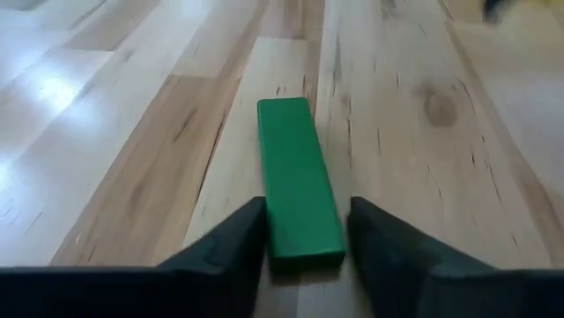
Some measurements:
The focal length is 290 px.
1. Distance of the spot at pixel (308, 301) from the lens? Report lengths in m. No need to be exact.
I'd estimate 0.09 m.
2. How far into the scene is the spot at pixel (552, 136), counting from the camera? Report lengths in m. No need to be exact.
Its depth is about 0.14 m.
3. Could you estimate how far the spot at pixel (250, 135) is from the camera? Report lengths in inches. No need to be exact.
The depth is 5 in.
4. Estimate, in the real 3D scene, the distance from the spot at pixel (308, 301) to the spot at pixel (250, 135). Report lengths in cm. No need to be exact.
My estimate is 8 cm.
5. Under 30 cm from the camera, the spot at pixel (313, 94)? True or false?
True
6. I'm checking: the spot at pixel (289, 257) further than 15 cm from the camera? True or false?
False
